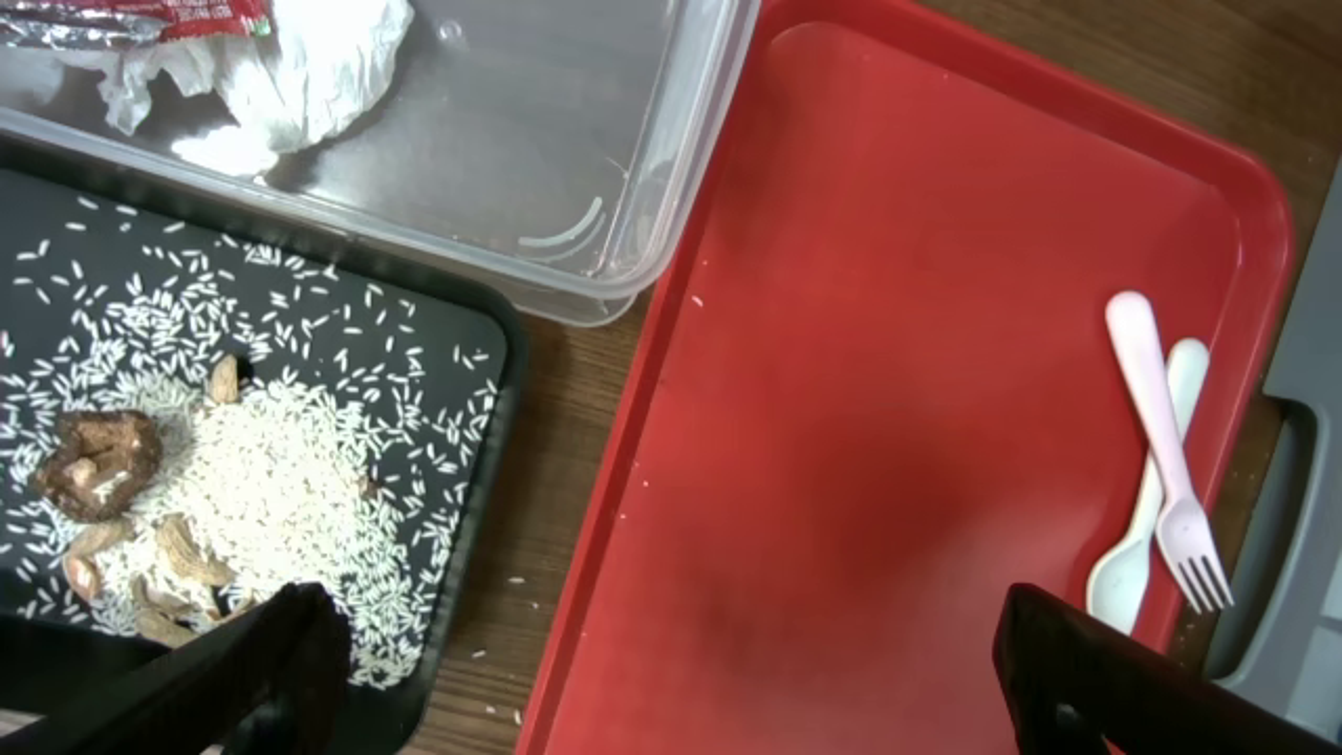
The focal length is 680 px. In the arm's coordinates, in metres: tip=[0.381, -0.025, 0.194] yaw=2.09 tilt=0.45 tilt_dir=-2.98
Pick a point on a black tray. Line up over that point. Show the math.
Black tray: pixel (57, 659)
Spot straight below the gripper: (593, 437)
Error right in the image ≈ -0.202 m
Error up in the image ≈ -0.083 m
Image right, in the arm's axes = (cos(yaw), sin(yaw)) = (cos(2.09), sin(2.09)) = (-0.496, 0.868)
Image up, in the arm's axes = (-sin(yaw), cos(yaw)) = (-0.868, -0.496)
Move = error right · image right + error up · image up = -0.202 · (-0.496, 0.868) + (-0.083) · (-0.868, -0.496) = (0.172, -0.134) m
Goal = tip + move = (0.381, -0.025) + (0.172, -0.134) = (0.553, -0.159) m
Distance to move = √(0.172² + (-0.134)²) = 0.218 m
Lined up before moving (within 0.02 m)? 0.218 ≥ 0.02, so no
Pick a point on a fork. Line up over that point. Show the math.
Fork: pixel (1181, 527)
Spot straight below the gripper: (593, 437)
Error right in the image ≈ 0.286 m
Error up in the image ≈ -0.045 m
Image right, in the arm's axes = (cos(yaw), sin(yaw)) = (cos(2.09), sin(2.09)) = (-0.496, 0.868)
Image up, in the arm's axes = (-sin(yaw), cos(yaw)) = (-0.868, -0.496)
Move = error right · image right + error up · image up = 0.286 · (-0.496, 0.868) + (-0.045) · (-0.868, -0.496) = (-0.103, 0.271) m
Goal = tip + move = (0.381, -0.025) + (-0.103, 0.271) = (0.278, 0.246) m
Distance to move = √((-0.103)² + 0.271²) = 0.290 m
Lined up before moving (within 0.02 m)? 0.290 ≥ 0.02, so no
